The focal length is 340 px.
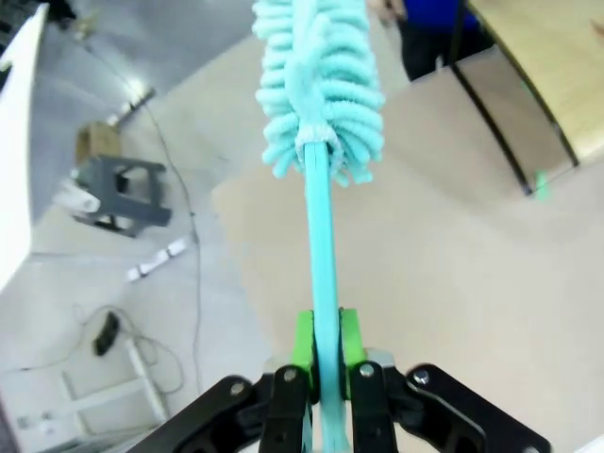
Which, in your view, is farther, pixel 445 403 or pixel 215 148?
pixel 215 148

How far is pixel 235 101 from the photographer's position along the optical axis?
154.7 centimetres

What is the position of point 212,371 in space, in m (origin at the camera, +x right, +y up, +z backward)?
(-0.428, -0.647, -1.465)

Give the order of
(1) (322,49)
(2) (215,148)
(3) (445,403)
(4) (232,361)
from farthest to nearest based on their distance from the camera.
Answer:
1. (2) (215,148)
2. (4) (232,361)
3. (1) (322,49)
4. (3) (445,403)

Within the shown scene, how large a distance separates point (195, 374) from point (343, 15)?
1.66 m

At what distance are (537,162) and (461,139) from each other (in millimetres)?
107

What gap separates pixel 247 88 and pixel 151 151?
2.099ft

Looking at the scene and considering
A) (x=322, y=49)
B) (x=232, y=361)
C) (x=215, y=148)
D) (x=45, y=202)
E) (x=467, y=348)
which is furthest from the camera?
(x=45, y=202)

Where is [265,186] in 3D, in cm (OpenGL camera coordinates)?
(-5.5, 6.4, -47.4)

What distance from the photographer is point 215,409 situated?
90 mm

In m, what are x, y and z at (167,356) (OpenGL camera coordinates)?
(-0.692, -0.626, -1.555)

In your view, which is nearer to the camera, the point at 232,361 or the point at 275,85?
the point at 275,85

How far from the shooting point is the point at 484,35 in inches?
20.25

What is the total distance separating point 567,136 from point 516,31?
0.356 feet

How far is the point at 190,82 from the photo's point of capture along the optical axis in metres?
1.66

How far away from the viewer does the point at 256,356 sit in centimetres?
140.0

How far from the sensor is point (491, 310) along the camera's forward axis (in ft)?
1.21

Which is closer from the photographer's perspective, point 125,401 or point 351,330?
point 351,330

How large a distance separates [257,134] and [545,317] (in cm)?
136.9

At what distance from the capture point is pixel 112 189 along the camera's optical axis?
1353mm

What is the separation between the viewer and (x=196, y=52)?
65.94 inches

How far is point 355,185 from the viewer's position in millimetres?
433

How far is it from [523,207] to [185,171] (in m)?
1.53
